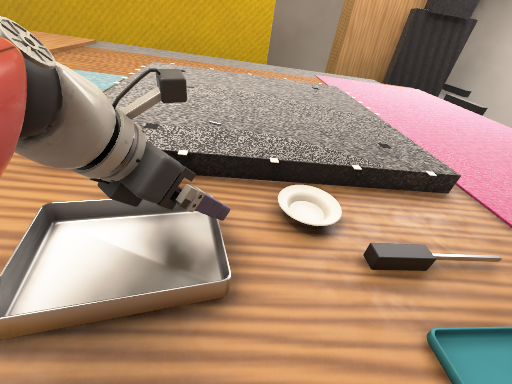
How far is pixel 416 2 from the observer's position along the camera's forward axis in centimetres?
181.9

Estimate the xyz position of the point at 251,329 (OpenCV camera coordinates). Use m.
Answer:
(-0.005, 0.146, 0.261)

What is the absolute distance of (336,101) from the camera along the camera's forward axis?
3.049 ft

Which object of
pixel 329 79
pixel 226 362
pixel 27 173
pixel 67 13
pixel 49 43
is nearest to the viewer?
pixel 226 362

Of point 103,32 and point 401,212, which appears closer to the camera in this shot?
point 401,212

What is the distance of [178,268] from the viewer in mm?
305

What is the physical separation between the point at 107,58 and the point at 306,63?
2.255 meters

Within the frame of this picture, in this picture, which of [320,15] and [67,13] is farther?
[320,15]

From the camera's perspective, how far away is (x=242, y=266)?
1.065 feet

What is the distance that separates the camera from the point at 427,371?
25.1 cm

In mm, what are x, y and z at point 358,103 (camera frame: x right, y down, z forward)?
(397, -343, 952)

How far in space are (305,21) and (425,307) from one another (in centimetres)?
302.6

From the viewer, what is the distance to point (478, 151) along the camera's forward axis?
814 millimetres

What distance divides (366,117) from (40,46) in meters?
0.833

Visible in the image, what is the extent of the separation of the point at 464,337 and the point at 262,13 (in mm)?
2077

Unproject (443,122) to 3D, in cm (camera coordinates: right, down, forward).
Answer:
(81.3, -30.1, 106.6)

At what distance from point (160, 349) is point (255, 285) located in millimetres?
119

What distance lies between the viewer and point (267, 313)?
27.8 centimetres

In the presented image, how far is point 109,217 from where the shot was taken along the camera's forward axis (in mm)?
357

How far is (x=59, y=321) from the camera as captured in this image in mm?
228

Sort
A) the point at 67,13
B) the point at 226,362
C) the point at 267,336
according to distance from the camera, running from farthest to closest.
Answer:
the point at 67,13
the point at 267,336
the point at 226,362

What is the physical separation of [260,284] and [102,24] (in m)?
2.204

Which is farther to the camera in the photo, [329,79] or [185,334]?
[329,79]
